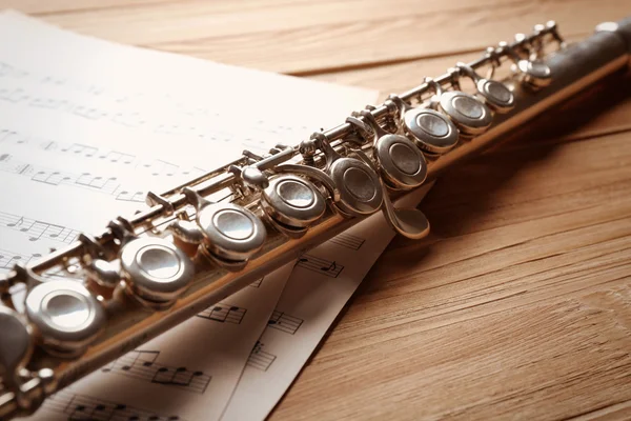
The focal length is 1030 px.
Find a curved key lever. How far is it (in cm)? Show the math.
Position in the image: (400, 216)
Endpoints: (353, 151), (421, 238)
Span in the image = sqrt((421 - 353)^2 + (238 - 151)^2) = 110 px
Actual span: about 2.7 cm
Depth = focal length * actual span / span in the image = 1030 * 2.7 / 110 = 25.3 cm
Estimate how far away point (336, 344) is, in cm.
23.1
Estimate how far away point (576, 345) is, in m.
0.232
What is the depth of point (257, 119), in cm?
29.9
